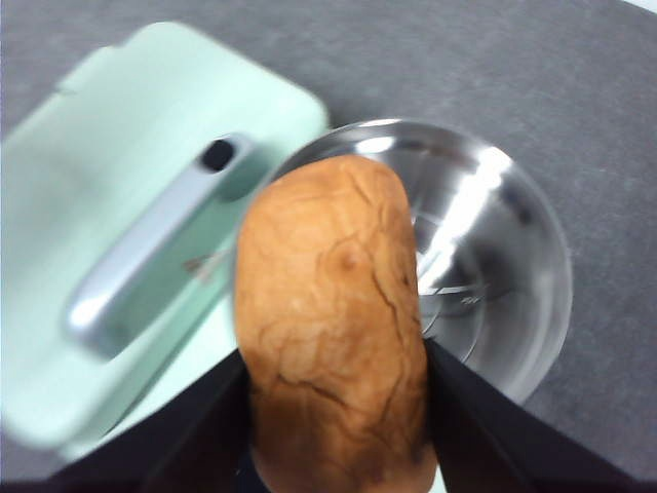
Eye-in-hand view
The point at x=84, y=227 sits twenty-seven centimetres from the camera.
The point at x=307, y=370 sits ten centimetres from the camera.
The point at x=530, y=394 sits twenty centimetres from the camera.
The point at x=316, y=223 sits ten centimetres from the camera.
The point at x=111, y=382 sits twenty-four centimetres from the camera.
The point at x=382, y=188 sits eleven centimetres from the camera.
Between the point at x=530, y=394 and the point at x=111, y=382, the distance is twenty-one centimetres.
